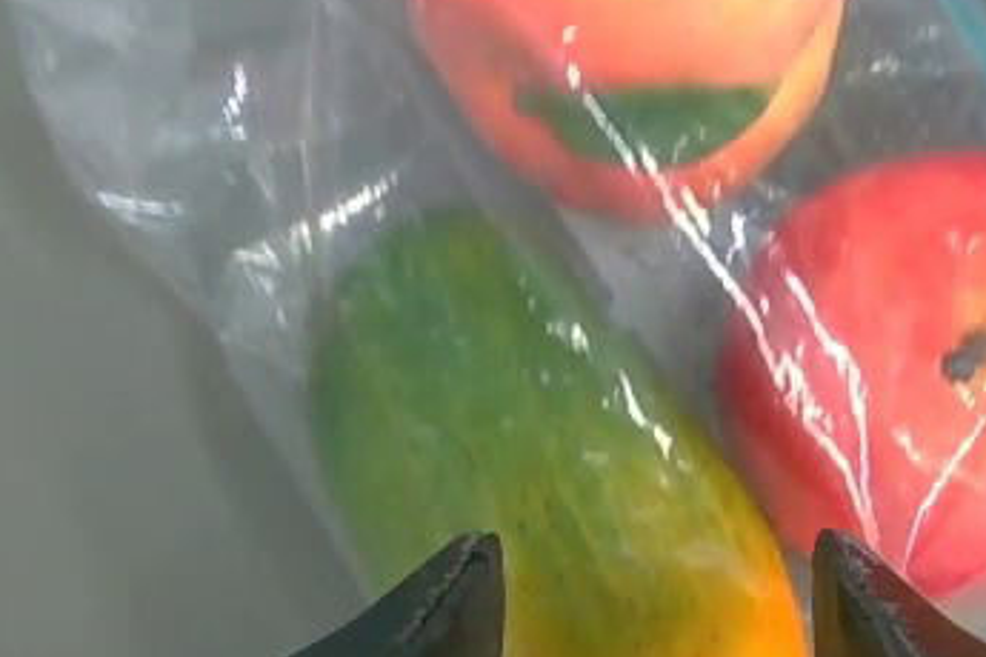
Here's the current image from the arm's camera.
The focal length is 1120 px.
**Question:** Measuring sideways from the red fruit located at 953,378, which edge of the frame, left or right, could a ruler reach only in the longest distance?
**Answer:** left

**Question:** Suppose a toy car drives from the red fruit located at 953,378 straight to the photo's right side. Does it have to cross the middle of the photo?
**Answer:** no

